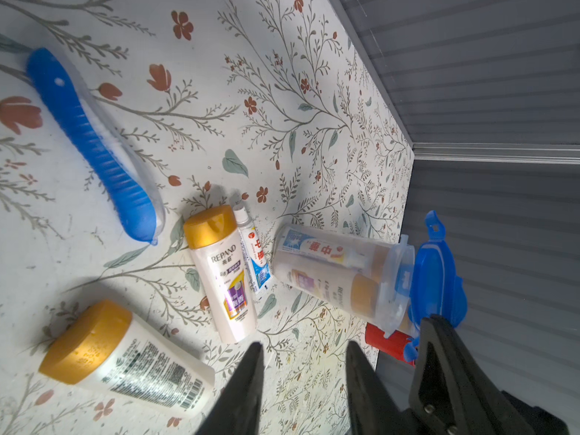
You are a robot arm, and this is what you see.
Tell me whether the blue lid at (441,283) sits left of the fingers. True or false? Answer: false
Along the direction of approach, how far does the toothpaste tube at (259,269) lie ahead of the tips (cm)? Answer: 13.9 cm
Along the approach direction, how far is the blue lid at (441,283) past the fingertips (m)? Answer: 0.077 m
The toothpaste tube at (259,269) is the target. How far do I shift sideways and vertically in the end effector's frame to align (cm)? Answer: left: 4.2 cm, down: 7.4 cm
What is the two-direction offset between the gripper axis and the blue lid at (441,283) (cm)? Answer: right: 10.2 cm, down: 3.5 cm
